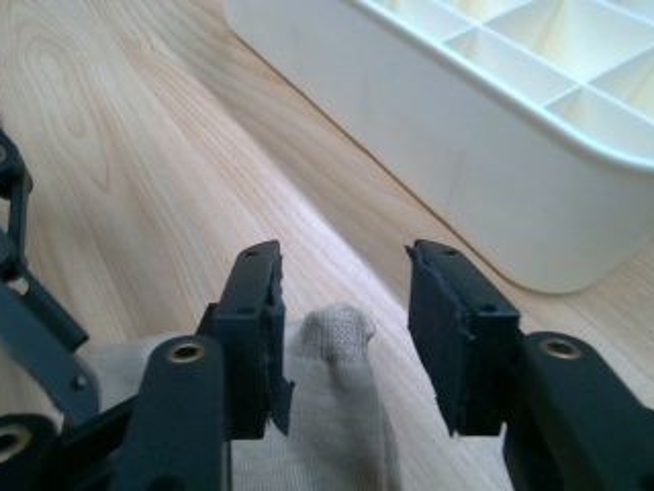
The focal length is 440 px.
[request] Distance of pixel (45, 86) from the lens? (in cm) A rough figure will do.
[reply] 27 centimeters
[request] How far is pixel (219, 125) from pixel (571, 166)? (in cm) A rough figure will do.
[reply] 18 centimeters
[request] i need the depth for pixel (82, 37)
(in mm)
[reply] 303 millimeters
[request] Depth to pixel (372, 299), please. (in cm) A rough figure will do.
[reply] 18 centimeters
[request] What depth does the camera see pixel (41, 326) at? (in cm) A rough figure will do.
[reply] 10 centimeters
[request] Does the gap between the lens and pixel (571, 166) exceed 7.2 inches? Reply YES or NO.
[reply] NO
